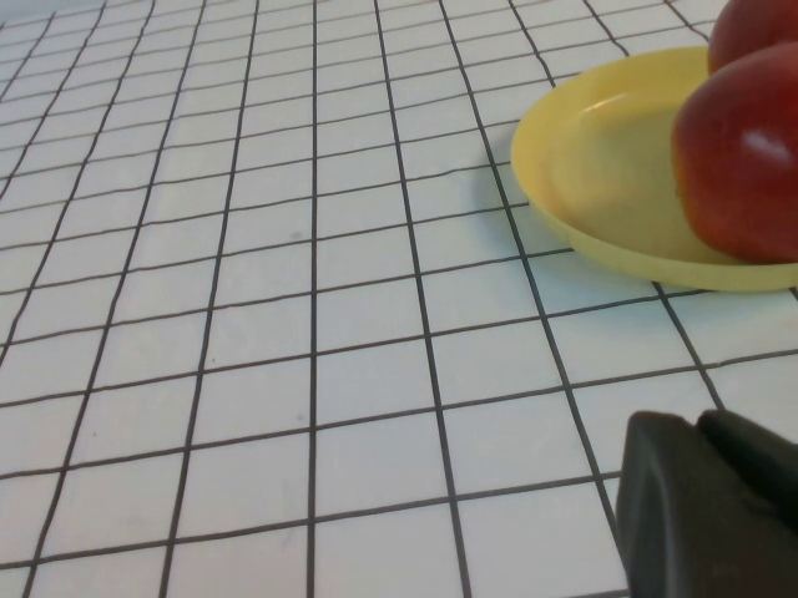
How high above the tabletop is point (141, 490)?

about 0.0 cm

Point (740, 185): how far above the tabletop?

about 5.2 cm

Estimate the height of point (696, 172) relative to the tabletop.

about 5.1 cm

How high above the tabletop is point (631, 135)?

about 0.0 cm

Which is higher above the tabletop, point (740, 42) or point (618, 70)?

point (740, 42)

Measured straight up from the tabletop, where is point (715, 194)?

about 4.6 cm

